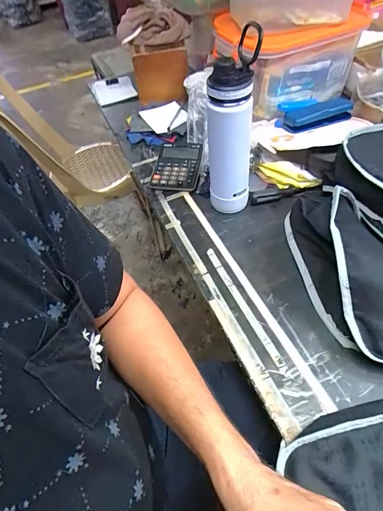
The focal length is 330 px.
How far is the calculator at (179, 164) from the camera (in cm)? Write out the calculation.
Endpoints: (149, 186), (202, 144)
True span ≈ 15.0 cm
Span in pixels = √((202 - 149)² + (186 - 144)²) = 68 px
Depth = focal length × true span / span in pixels = 330 × 15.0 / 68 = 72.8 cm
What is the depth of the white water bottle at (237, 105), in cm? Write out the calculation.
Endpoints: (250, 21), (233, 214)
True span ≈ 33.2 cm
Span in pixels = √((250 - 233)² + (214 - 21)²) = 194 px
Depth = focal length × true span / span in pixels = 330 × 33.2 / 194 = 56.5 cm
